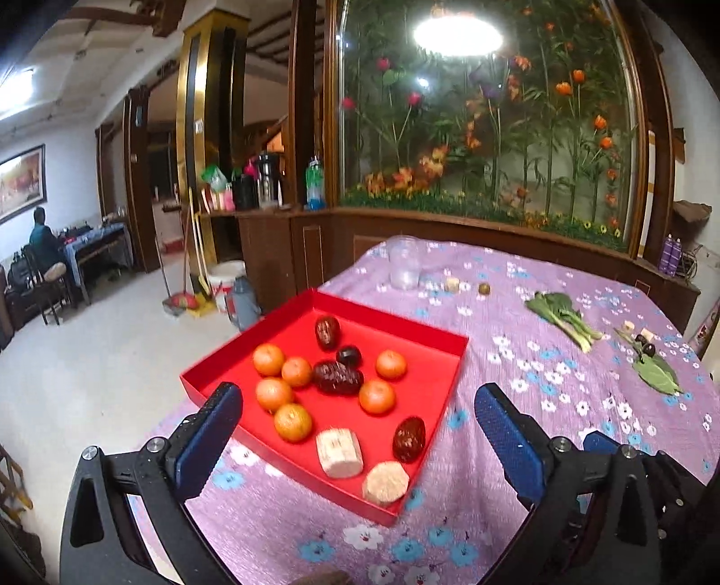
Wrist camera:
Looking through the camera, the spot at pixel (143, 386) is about 1.2 m away.
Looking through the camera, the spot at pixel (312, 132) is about 1.5 m away.
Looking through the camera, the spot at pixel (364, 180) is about 1.5 m away.
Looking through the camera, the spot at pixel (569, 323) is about 0.4 m away.
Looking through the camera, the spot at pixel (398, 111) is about 1.2 m away.
